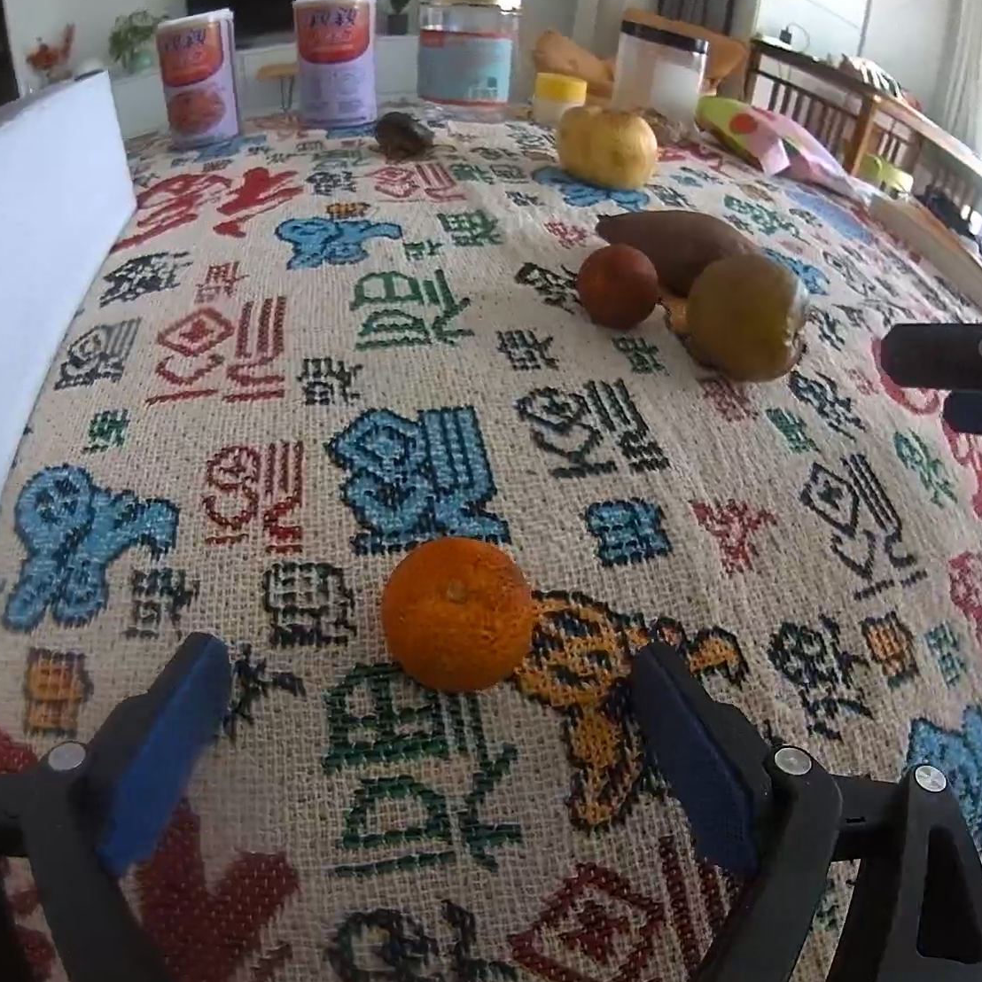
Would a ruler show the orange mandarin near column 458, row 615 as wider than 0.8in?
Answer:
yes
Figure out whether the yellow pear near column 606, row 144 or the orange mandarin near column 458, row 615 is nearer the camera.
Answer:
The orange mandarin, by the look of it.
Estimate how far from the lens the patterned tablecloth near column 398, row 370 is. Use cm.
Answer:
17.6cm from the camera.
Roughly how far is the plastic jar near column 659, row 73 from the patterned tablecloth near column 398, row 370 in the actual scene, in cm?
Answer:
approx 44.1cm
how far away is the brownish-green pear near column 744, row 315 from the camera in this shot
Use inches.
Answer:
Close to 6.2in.
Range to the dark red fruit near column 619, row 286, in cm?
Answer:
Somewhere near 18.0cm.
